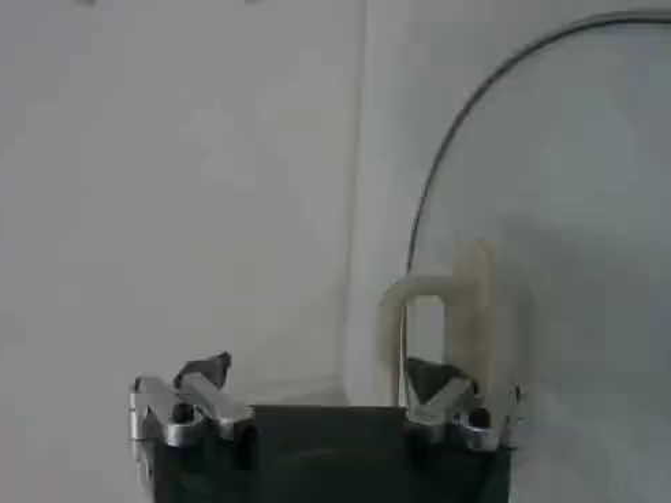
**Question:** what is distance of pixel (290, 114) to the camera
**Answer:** 50.0 cm

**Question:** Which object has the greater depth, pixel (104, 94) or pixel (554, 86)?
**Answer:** Pixel (104, 94)

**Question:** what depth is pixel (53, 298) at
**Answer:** 50.8 cm

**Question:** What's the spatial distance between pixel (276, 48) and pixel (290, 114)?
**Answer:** 6.9 cm

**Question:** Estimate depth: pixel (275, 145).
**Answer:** 50.7 cm

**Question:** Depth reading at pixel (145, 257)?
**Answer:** 51.5 cm

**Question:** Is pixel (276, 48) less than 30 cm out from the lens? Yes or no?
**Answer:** No

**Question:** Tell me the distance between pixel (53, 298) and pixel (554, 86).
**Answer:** 54.2 cm

